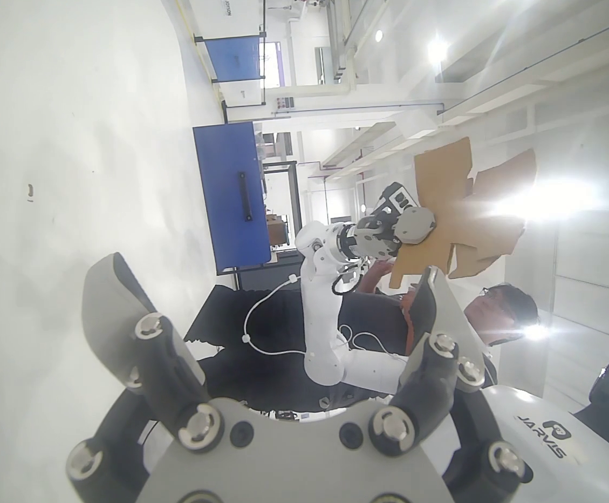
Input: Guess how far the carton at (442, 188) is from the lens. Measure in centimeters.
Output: About 31.6 cm.
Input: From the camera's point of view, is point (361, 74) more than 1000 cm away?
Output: No
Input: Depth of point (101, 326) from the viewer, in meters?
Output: I'd estimate 0.071 m.
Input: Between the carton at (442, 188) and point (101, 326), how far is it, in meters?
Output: ~0.349 m
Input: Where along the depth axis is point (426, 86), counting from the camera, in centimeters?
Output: I'd estimate 560.6 cm.
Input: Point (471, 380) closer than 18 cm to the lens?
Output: Yes
